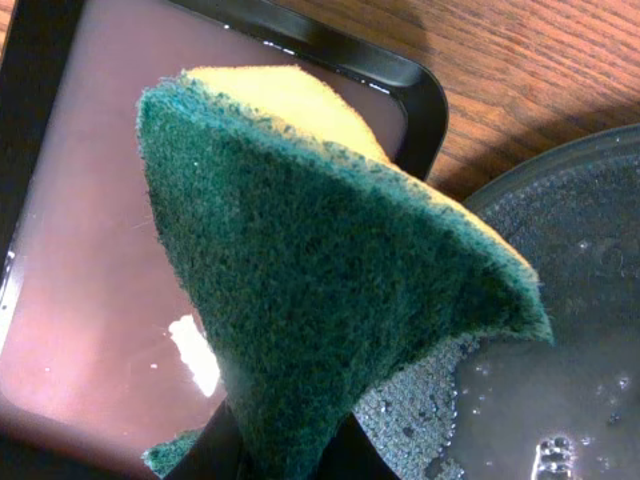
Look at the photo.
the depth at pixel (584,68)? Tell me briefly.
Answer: 9.4 in.
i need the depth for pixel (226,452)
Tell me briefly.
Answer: Maybe 2.3 in.
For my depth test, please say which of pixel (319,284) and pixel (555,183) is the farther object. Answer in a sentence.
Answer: Pixel (555,183), it's more distant.
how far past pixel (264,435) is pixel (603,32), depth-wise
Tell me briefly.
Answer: Roughly 6.7 in farther from the camera.
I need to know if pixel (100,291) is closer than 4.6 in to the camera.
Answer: no
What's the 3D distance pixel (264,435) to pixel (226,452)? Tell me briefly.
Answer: Best guess: 0.3 in.
